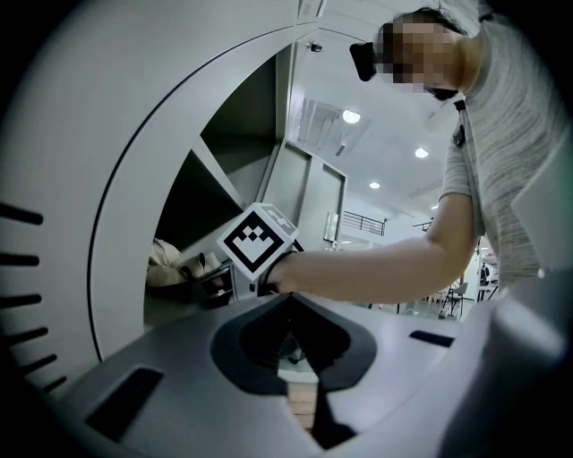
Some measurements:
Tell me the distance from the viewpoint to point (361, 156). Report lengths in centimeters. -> around 380.9 cm
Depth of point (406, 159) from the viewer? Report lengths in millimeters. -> around 3052 mm
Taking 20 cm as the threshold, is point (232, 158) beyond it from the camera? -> yes
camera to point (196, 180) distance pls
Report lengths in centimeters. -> around 21.0 cm
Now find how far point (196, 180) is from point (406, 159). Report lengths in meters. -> around 5.144 m
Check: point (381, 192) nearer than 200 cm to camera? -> no
